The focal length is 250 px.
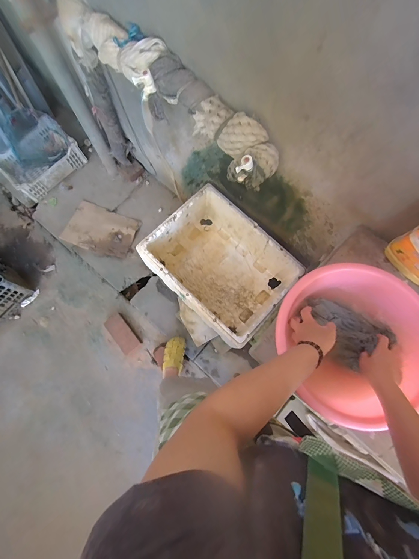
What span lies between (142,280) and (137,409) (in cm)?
73.3

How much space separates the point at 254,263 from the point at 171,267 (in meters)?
0.429

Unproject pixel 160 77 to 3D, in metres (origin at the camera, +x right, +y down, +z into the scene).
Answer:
(-0.146, -0.608, 0.763)

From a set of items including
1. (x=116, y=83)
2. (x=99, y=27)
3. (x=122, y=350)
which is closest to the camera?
(x=99, y=27)

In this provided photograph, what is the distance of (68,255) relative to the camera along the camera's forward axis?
1.656 metres

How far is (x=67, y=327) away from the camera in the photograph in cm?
154.0

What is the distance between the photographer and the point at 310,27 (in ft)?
1.595

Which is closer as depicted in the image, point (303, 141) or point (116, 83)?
point (303, 141)

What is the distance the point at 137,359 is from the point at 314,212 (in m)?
1.187

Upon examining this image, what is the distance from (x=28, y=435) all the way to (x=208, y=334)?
3.762 feet

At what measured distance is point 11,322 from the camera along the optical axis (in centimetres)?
155.5

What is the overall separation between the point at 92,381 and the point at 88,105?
1.482 meters

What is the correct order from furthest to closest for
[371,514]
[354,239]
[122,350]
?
[122,350] → [354,239] → [371,514]

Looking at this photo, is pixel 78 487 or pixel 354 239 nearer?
pixel 354 239

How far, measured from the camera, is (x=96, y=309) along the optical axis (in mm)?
1547

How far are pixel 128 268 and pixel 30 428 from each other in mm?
1020

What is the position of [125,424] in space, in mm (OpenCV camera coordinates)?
(-454, 784, 1372)

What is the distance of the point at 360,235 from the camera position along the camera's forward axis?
0.743 meters

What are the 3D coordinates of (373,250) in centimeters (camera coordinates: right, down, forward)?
(47.4, -8.4, 73.6)

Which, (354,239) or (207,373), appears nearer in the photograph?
(354,239)

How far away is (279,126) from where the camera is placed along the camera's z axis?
0.712 metres

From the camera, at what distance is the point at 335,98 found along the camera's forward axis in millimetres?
549

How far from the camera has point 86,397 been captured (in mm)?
1416
